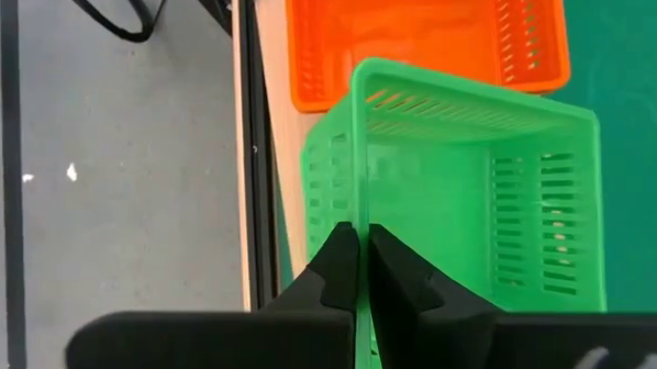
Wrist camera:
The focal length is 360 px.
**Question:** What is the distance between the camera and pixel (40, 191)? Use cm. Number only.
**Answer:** 123.6

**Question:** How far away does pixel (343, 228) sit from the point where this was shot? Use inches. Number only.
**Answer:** 4.0

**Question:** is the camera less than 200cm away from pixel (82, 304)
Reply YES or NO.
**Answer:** YES

